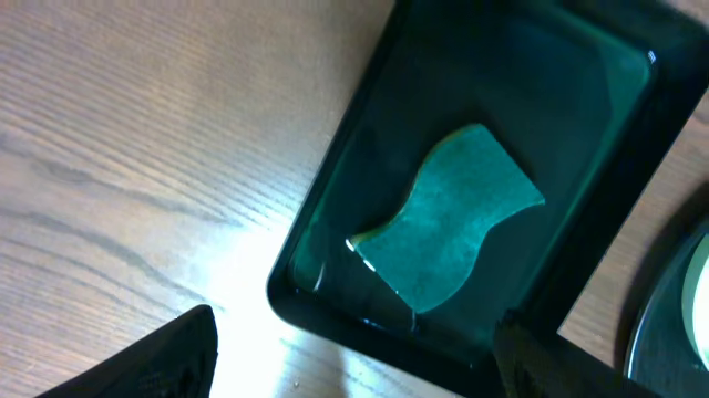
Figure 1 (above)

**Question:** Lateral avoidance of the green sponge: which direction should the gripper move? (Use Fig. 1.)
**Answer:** left

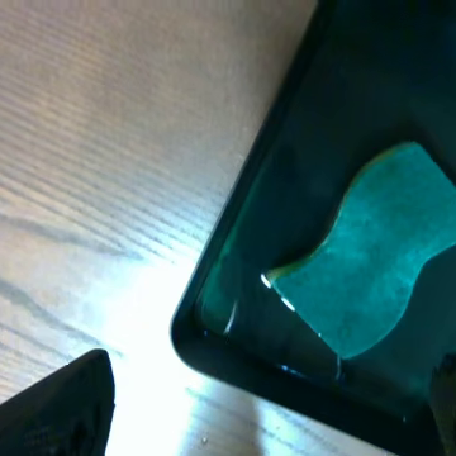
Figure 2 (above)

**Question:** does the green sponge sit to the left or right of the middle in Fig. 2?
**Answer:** right

